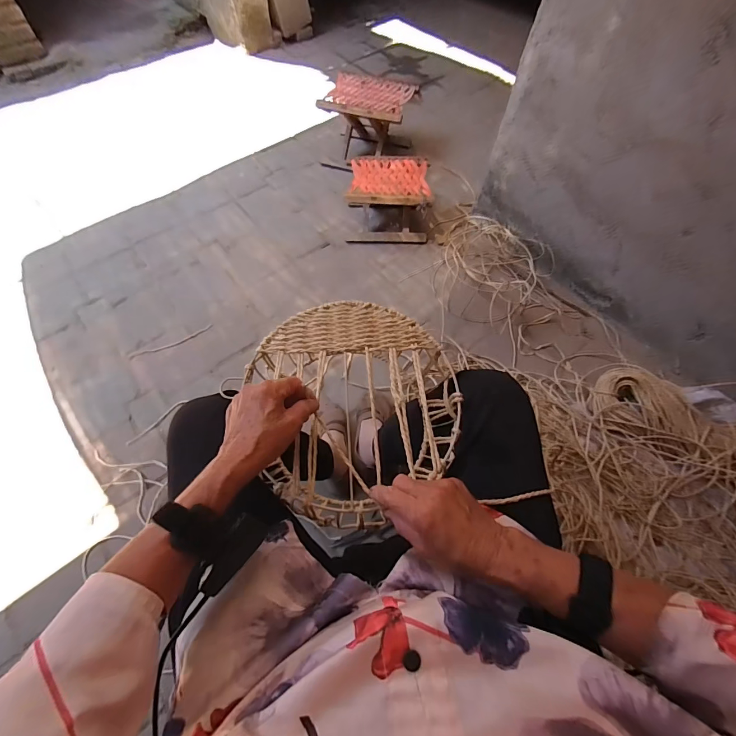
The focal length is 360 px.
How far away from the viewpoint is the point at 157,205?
4.494 ft

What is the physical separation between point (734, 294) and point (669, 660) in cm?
101.5

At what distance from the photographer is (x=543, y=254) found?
3.874ft

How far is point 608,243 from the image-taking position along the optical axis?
3.554ft

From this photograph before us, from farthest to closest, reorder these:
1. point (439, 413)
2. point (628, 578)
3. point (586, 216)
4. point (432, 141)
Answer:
1. point (432, 141)
2. point (586, 216)
3. point (439, 413)
4. point (628, 578)

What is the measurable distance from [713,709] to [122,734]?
41.0cm

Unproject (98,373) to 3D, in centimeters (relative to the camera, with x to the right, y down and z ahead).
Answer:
(-78.0, 1.5, 101.5)

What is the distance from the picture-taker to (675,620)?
28.4 centimetres

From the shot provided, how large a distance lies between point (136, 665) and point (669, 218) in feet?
4.146

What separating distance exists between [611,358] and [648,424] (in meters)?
0.261

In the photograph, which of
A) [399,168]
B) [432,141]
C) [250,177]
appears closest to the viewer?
[399,168]

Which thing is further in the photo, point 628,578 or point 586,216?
point 586,216

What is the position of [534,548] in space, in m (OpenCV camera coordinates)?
(0.150, 0.165, 0.339)

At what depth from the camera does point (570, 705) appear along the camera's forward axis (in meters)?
0.236

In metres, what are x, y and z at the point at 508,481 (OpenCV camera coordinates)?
(0.158, 0.130, 0.421)

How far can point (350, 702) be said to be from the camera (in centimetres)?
23.5

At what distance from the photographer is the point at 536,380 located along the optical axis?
1.071 m

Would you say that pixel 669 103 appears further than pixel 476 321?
No

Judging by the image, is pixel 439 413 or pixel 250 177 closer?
pixel 439 413

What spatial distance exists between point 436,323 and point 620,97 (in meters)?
0.669

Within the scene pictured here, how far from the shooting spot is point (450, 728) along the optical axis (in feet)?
0.745

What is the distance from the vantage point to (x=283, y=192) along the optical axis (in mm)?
1436

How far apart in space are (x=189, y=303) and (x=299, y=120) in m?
1.180
